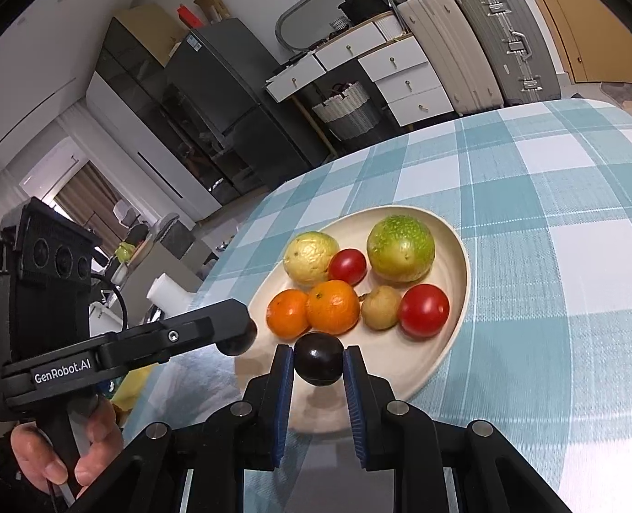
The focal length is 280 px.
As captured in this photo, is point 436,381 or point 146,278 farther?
point 146,278

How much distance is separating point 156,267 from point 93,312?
1.754 ft

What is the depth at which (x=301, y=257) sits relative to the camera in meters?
0.24

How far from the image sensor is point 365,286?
22.6 centimetres

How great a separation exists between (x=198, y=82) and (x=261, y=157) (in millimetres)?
924

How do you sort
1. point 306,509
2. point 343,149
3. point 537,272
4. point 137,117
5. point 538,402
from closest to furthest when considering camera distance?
1. point 538,402
2. point 306,509
3. point 537,272
4. point 343,149
5. point 137,117

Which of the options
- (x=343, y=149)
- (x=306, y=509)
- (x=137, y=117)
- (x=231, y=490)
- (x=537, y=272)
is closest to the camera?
(x=231, y=490)

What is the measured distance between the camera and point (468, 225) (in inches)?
8.28

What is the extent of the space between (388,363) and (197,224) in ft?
12.64

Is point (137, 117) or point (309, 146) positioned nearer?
point (309, 146)

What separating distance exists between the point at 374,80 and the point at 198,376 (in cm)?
184.0

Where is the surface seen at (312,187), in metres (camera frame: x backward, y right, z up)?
(-0.481, -0.006, 0.121)

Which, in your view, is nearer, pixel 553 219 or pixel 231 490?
pixel 231 490

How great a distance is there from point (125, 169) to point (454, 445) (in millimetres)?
3962

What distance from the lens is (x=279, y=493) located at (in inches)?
5.31

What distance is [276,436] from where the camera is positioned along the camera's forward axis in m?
0.07

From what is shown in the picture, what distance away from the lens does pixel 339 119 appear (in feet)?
5.92

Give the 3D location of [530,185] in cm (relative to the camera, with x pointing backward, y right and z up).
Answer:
(-19.1, 19.0, 6.9)

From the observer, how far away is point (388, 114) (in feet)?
6.00

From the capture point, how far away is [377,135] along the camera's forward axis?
1939mm

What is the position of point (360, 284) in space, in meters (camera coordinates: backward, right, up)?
(-0.232, 0.037, -0.023)

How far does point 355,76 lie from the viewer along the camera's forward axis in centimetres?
171.3

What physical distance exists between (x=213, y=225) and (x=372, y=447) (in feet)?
11.22
